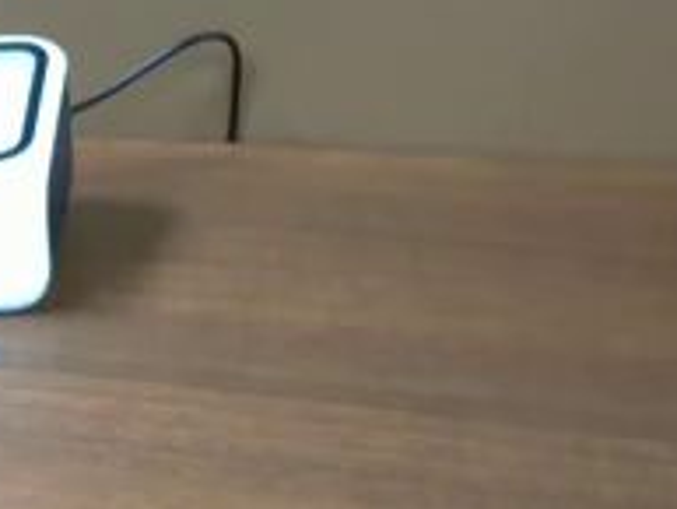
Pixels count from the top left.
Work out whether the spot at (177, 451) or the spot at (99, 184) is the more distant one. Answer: The spot at (99, 184) is further.
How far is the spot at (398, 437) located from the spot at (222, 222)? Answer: Around 0.179 m.
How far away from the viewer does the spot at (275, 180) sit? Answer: I'd estimate 0.594 m.
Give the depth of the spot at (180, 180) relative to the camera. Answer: About 0.594 m from the camera.
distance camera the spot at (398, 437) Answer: Depth: 0.414 m.
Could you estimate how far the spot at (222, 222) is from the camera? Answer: The depth is 0.554 m.
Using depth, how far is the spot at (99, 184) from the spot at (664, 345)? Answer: They're about 0.293 m apart.
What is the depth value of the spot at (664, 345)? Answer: About 0.466 m from the camera.
